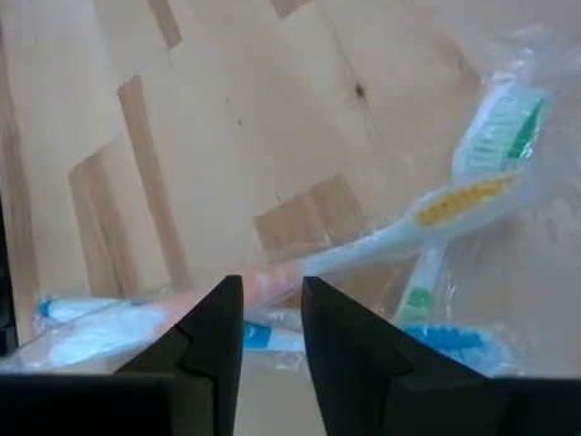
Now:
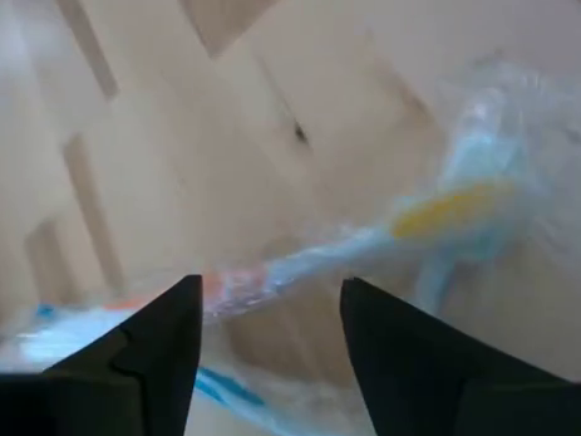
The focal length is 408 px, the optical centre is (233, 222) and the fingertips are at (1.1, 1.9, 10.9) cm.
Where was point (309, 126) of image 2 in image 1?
[368, 85]
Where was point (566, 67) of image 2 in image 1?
out of view
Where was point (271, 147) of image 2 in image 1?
[330, 102]
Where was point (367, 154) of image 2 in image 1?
[419, 110]
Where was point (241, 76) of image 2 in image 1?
[308, 37]
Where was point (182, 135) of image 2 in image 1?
[243, 84]
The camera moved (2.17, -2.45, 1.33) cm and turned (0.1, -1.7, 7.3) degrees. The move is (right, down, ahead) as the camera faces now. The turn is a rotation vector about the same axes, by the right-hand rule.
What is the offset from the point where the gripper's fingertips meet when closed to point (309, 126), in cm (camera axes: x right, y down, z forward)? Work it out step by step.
Match in image 1: (368, 85)
Lens distortion: small
Without the rotation = (368, 85) rotated by (-0.1, 1.7, -7.3) degrees = (363, 68)
Shift in y = 68 - 126 = -58 px
Pixels from centre = 68 - 222 = -154 px
Depth = (focal length × move down - pixels from centre × move ahead) / shift = (408 × (-2.45) - (-154) × 1.33) / (-58) = (-999.6 - (-204.82)) / (-58) = -794.78 / (-58) = 13.7 cm
Right of the camera = (x - centre x) × depth / focal length = (309 - 233) × 13.7 / 408 = 2.6 cm
Down from the camera = (y - centre y) × depth / focal length = (126 - 222) × 13.7 / 408 = -3.2 cm
Offset = (right, down, depth) - fingertips = (2.6, -3.2, 13.7) - (1.1, 1.9, 10.9) = (1.5, -5.1, 2.8) cm
Between the fingers? no
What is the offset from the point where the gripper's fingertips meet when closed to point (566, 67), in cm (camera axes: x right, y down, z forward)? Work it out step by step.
Match in image 1: out of view, so can't triangulate
Depth ≈ 10.0 cm
Right of the camera = (x - centre x) × depth / focal length = (566 - 233) × 10.0 / 408 = 8.2 cm
Down from the camera = (y - centre y) × depth / focal length = (67 - 222) × 10.0 / 408 = -3.8 cm
Offset = (right, down, depth) - fingertips = (8.2, -3.8, 10.0) - (1.1, 1.9, 10.9) = (7.1, -5.7, -0.9) cm
Between the fingers? no
